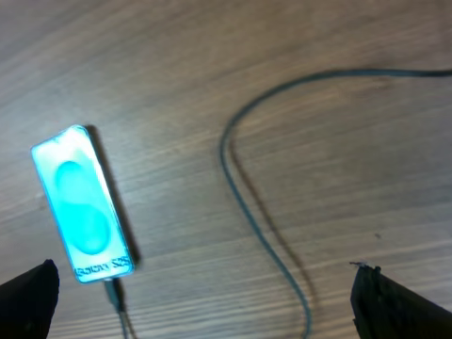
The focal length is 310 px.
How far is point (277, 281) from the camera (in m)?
0.26
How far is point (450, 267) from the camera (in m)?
0.22
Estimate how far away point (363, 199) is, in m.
0.23
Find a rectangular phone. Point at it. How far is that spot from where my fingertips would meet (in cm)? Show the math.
Where the fingertips would meet: pixel (205, 281), depth ≈ 9.5 cm
Rectangular phone: pixel (65, 159), depth ≈ 29.2 cm
Ahead = object depth - fingertip depth = 29.2 - 9.5 = 19.7 cm
Right of the fingertips ≈ -13.5 cm
Down from the fingertips ≈ -4.4 cm
Distance = sqrt(ahead^2 + right^2 + down^2) = sqrt(19.7^2 + (-13.5)^2 + (-4.4)^2) = 24.3 cm
